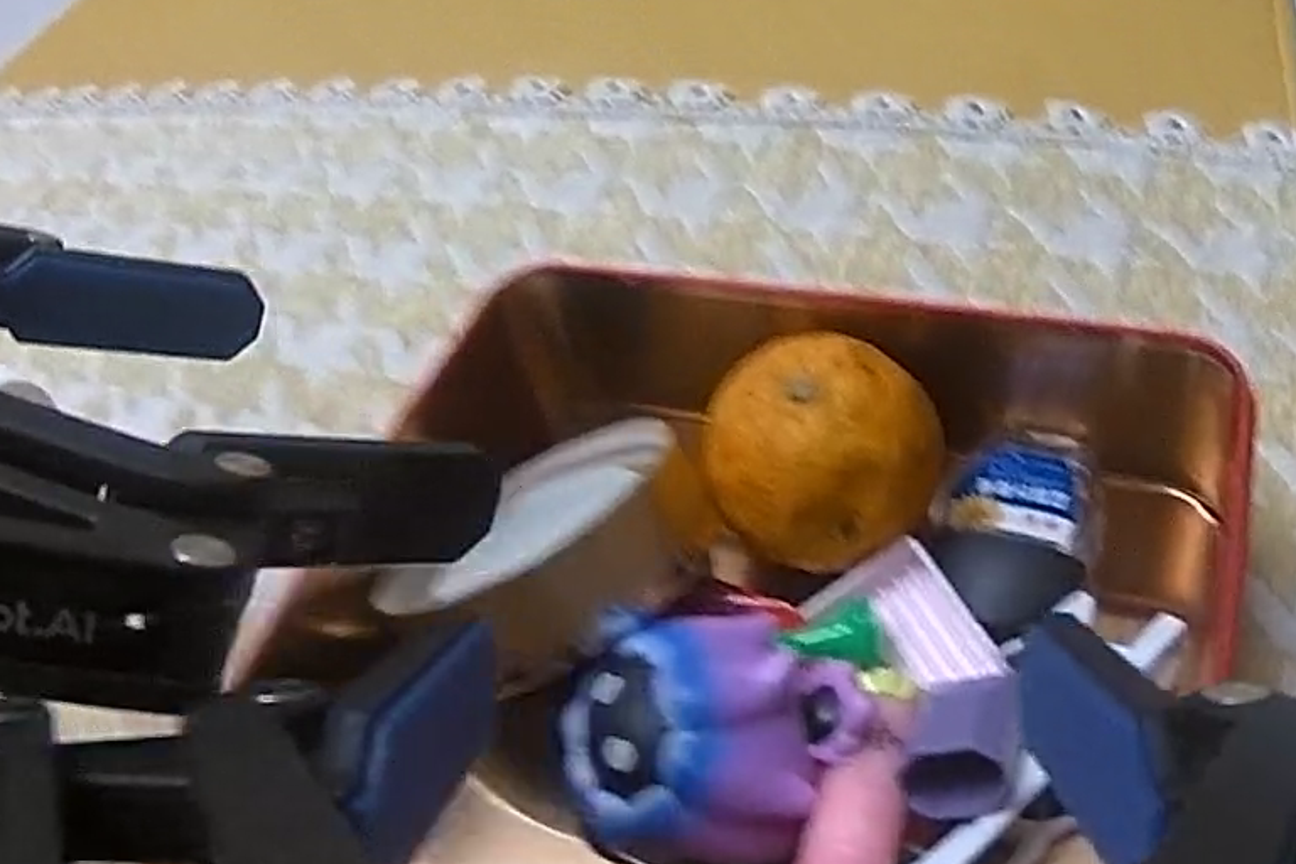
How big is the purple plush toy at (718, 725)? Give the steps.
Actual size ≈ 4.7 cm
Opposite edges: (718, 616), (718, 863)
Apparent size = 863 − 616 = 247 px
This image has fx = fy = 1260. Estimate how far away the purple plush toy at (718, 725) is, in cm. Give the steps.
Depth = focal length × actual size ÷ apparent size = 1260 × 4.7 ÷ 247 = 24.0 cm
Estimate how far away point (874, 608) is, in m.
0.266
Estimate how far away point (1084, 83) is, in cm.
44.5
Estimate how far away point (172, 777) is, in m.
0.082
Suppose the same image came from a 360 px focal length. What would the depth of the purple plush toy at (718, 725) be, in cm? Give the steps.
Depth = focal length × actual size ÷ apparent size = 360 × 4.7 ÷ 247 = 6.9 cm
